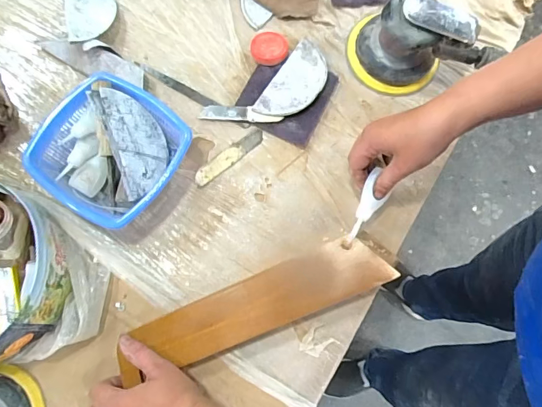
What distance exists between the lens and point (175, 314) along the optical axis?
17.60 inches

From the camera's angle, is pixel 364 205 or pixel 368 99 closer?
pixel 364 205

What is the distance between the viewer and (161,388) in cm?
39.6

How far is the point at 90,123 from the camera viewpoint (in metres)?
0.49

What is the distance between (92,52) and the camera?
524 mm

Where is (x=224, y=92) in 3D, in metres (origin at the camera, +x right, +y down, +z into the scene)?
(-0.058, -0.139, 0.532)

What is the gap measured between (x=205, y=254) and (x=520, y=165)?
1.18m

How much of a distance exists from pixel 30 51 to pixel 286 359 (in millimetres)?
492

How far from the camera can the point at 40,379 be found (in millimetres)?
451

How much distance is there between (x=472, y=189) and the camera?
1278 millimetres

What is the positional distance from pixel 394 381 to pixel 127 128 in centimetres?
57.6

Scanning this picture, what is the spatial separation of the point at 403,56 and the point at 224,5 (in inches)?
9.56

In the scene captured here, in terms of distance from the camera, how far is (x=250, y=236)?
494mm

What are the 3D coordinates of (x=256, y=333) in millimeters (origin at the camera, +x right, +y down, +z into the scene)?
(-16, 136, 443)

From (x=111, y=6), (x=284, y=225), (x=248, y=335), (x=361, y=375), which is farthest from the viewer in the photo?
(x=361, y=375)

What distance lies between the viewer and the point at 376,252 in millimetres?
468

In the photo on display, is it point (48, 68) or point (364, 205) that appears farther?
point (48, 68)

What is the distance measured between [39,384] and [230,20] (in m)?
0.48

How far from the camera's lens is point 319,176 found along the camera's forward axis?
0.51 metres

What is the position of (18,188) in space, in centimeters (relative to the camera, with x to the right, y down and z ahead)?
(-28.9, -1.7, 48.6)

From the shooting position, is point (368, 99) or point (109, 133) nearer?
point (109, 133)

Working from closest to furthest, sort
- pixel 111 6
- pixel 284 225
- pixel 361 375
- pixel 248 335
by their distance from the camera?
pixel 248 335
pixel 284 225
pixel 111 6
pixel 361 375

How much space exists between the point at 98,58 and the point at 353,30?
325 mm
